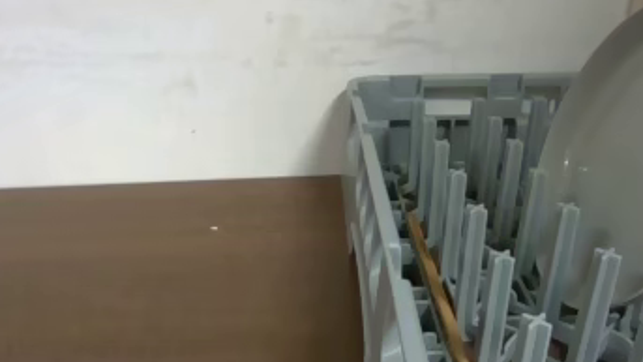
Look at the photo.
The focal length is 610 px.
measured depth of the spot at (182, 111) (meters)	0.595
the spot at (625, 338) depth (meters)	0.337
the spot at (164, 241) range from camera (meters)	0.511
the spot at (42, 239) distance from viewpoint (meters)	0.518
shallower of the spot at (582, 220) and the spot at (505, 72)	spot at (582, 220)
range to the spot at (0, 175) (meters)	0.613
line length the spot at (582, 220) to the spot at (505, 72) (meters)	0.233
